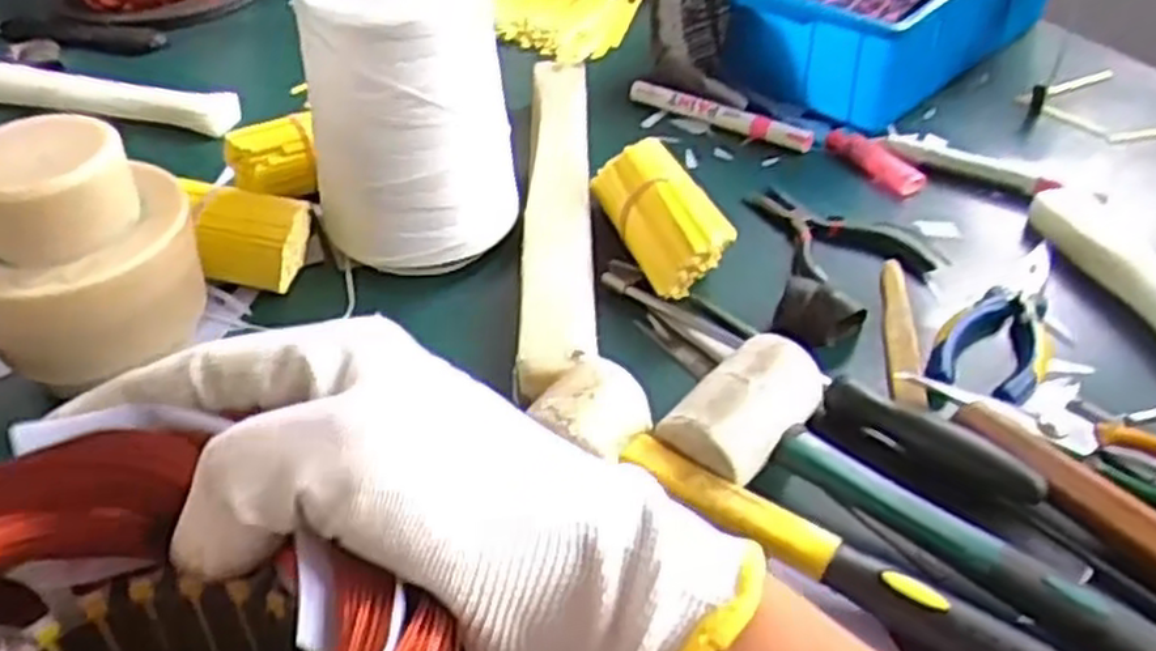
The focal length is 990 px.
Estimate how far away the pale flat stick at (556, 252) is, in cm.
61.0
